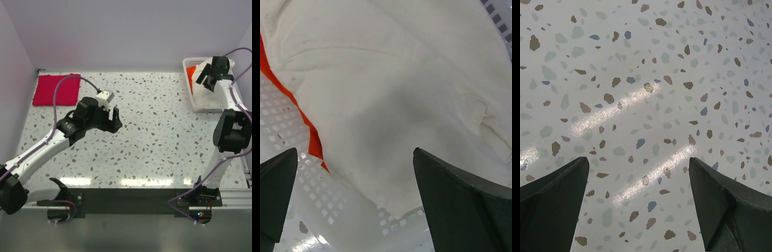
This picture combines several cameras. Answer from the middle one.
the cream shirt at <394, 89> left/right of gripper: Right.
